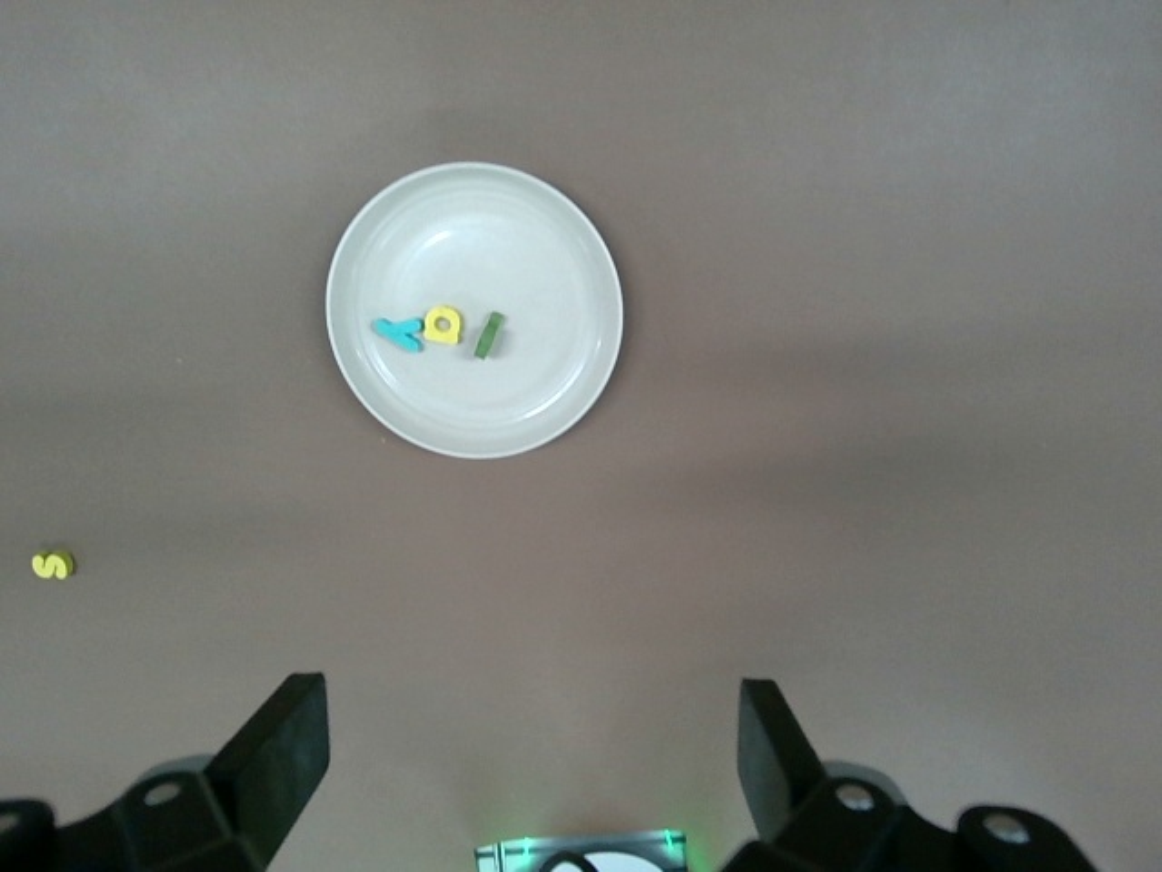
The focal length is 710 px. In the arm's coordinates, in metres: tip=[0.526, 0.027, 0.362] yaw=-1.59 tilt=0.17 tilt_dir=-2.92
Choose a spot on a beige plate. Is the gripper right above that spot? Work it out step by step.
Beige plate: pixel (545, 237)
Spot straight below the gripper: (544, 382)
Error right in the image ≈ 0.004 m
Error up in the image ≈ 0.101 m
Image right, in the arm's axes = (cos(yaw), sin(yaw)) = (cos(-1.59), sin(-1.59)) = (-0.019, -1.000)
Image up, in the arm's axes = (-sin(yaw), cos(yaw)) = (1.000, -0.019)
Move = error right · image right + error up · image up = 0.004 · (-0.019, -1.000) + 0.101 · (1.000, -0.019) = (0.101, -0.006) m
Target = tip + move = (0.526, 0.027) + (0.101, -0.006) = (0.627, 0.021) m
Distance to move = √(0.101² + (-0.006)²) = 0.101 m
Lined up (within 0.02 m)? 0.101 ≥ 0.02, so no
